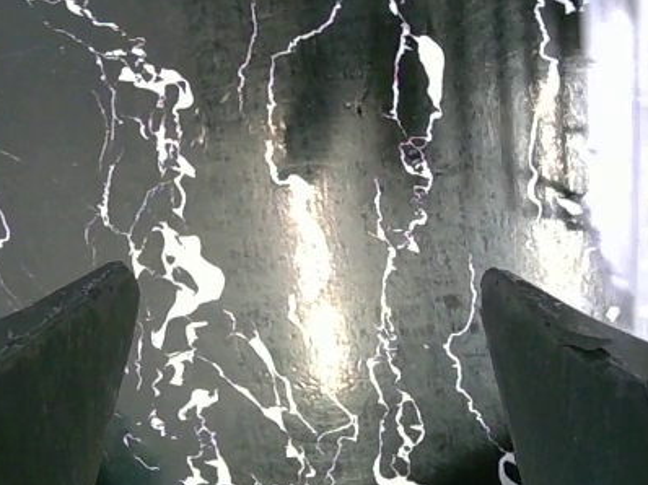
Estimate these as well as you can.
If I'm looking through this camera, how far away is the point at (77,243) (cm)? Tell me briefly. From the viewpoint of this photo, the point at (77,243) is 27.6 cm away.
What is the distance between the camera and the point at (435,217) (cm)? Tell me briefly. The point at (435,217) is at a depth of 25.3 cm.
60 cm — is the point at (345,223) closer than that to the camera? Yes
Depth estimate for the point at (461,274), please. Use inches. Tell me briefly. The camera sees the point at (461,274) at a depth of 10.2 in.
